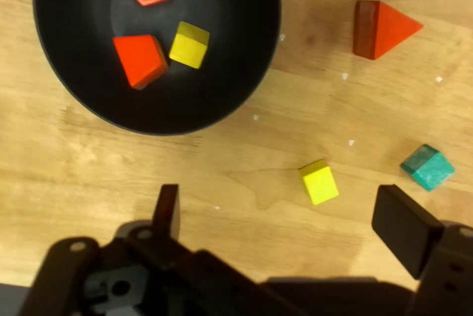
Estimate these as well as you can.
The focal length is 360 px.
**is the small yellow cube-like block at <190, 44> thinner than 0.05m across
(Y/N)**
Y

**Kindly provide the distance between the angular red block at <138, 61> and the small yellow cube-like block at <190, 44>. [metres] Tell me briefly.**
It comes to 0.048m.

